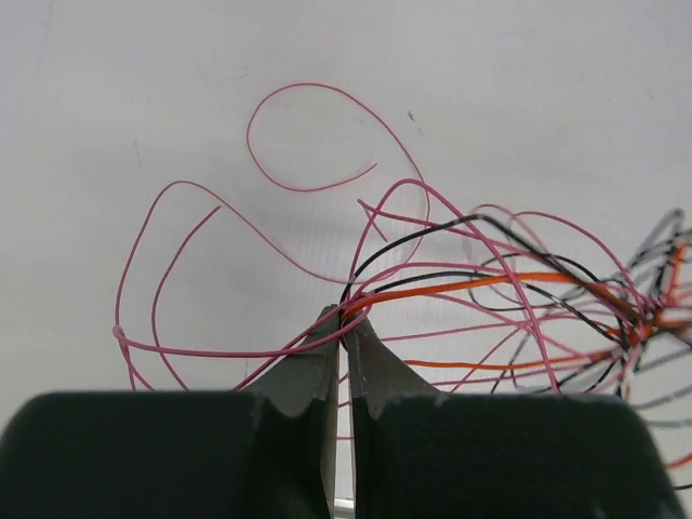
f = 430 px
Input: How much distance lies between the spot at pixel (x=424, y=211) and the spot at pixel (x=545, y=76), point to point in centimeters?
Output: About 12.3 centimetres apart.
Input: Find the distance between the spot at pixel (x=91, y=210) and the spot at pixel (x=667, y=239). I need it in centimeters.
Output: 40.1 centimetres or so.
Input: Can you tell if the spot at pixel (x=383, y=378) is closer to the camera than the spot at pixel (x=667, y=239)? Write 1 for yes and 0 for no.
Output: 1
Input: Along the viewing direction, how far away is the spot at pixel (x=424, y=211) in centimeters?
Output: Around 28.3 centimetres.
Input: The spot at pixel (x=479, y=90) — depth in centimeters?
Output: The depth is 27.7 centimetres.
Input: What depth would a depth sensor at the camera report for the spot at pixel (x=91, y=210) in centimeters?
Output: It's about 28.8 centimetres away.
